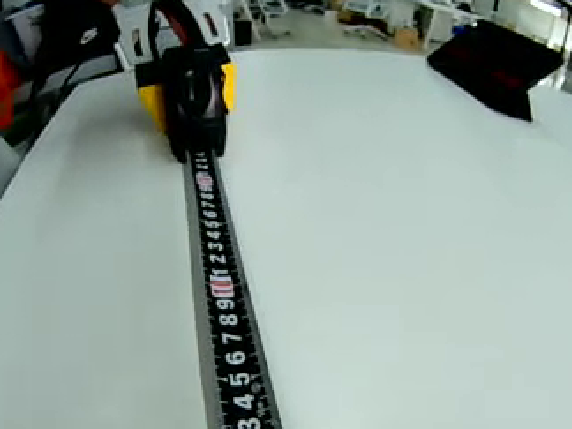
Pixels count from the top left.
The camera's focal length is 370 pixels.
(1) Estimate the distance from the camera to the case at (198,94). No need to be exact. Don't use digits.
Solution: ten inches
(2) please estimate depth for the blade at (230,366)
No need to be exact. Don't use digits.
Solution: five inches
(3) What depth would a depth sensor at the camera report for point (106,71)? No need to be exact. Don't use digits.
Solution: thirty-seven inches
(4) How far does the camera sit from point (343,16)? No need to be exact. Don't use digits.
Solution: one hundred seventy inches
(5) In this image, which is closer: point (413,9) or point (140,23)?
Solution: point (140,23)
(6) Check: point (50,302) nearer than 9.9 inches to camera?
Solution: yes
